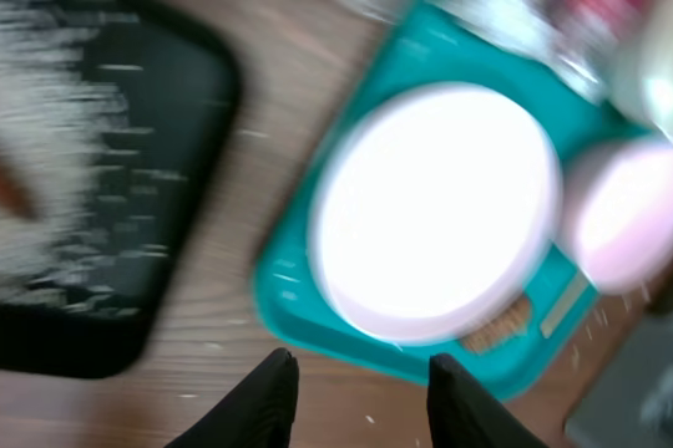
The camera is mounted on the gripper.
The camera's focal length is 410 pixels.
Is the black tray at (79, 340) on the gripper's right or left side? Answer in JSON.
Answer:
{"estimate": "left"}
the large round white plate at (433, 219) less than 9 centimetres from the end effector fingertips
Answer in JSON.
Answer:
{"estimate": false}
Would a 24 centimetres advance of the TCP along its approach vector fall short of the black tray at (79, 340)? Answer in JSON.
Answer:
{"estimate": false}
